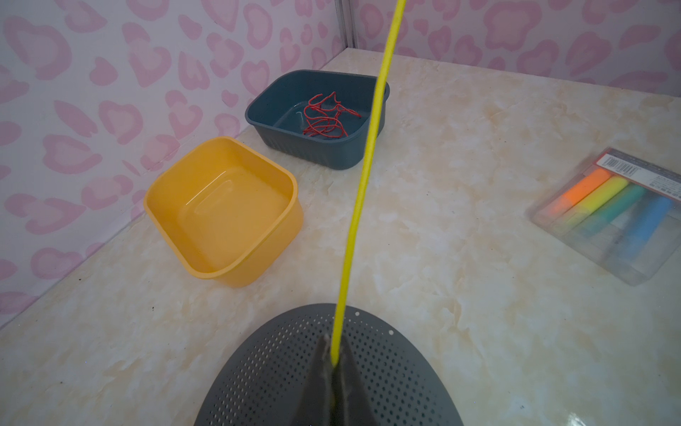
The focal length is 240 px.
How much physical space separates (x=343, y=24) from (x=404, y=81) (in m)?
0.28

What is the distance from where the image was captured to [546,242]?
0.26 m

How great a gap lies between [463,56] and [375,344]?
0.60 m

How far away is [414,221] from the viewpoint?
31.2 cm

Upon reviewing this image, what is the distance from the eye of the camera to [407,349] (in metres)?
0.18

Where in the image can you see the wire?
[363,176]

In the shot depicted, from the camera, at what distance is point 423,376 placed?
168 millimetres

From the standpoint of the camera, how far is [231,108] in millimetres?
526

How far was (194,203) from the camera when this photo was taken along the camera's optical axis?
0.42 metres

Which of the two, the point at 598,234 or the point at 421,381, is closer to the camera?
the point at 421,381

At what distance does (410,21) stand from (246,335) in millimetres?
674

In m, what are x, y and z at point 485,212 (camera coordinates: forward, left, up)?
(0.297, -0.192, 0.001)

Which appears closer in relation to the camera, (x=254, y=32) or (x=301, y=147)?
(x=301, y=147)

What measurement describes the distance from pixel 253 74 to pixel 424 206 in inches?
18.10

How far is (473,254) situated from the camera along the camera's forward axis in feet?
0.89

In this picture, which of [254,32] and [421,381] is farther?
[254,32]

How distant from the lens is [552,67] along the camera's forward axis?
44.3 centimetres

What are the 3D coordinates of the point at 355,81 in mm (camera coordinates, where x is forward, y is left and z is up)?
(424, -42, 218)
